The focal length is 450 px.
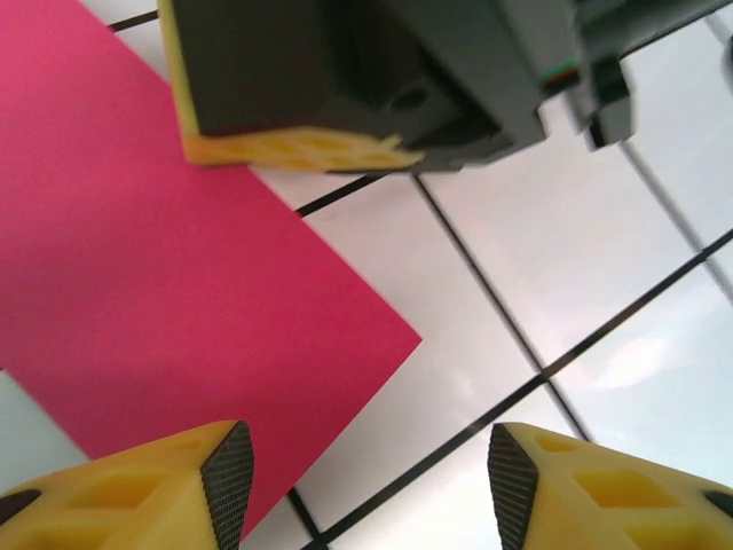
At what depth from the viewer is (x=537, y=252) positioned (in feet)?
0.612

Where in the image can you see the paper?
(172, 252)

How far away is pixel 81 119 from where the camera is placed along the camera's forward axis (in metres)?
0.156

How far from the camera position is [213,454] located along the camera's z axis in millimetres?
75

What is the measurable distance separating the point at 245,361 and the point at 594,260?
0.147 meters

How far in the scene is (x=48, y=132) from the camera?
15.3cm

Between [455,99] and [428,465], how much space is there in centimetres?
12.5

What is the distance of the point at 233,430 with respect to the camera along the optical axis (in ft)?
0.278

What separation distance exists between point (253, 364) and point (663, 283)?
0.573ft

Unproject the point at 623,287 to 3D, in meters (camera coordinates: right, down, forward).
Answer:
(0.110, 0.004, 0.190)

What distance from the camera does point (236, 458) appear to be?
3.39 inches

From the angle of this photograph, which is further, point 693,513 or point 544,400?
point 544,400

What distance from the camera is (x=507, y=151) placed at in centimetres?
9.7

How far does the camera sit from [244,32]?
78mm

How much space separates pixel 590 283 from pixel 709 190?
0.282 ft

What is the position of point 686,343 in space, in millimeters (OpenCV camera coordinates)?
(136, 28, 190)

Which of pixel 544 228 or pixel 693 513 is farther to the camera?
pixel 544 228
